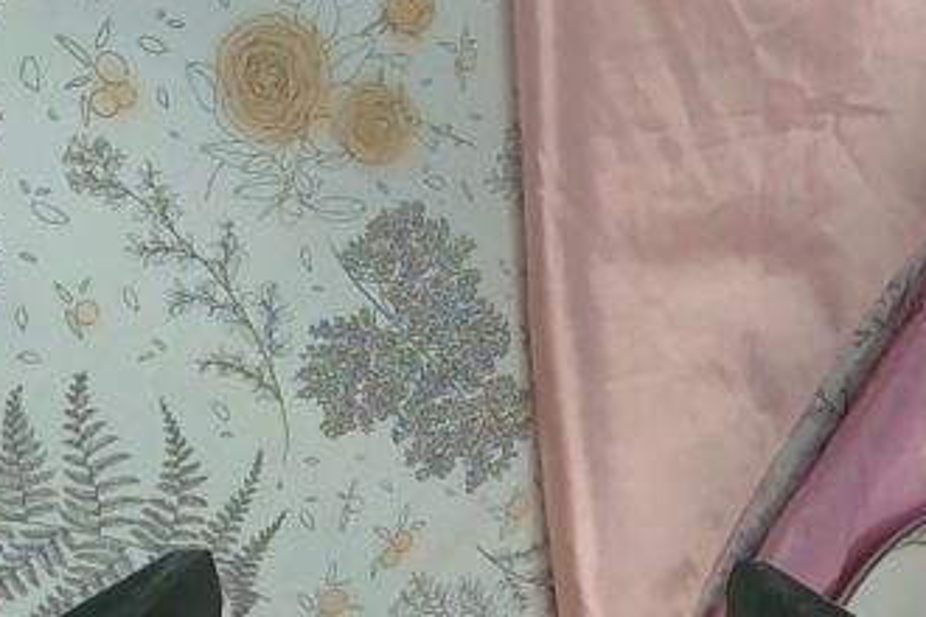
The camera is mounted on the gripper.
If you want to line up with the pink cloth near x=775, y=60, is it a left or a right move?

The answer is right.

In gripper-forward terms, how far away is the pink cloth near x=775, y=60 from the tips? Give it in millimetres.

Roughly 358 millimetres ahead of the tips.

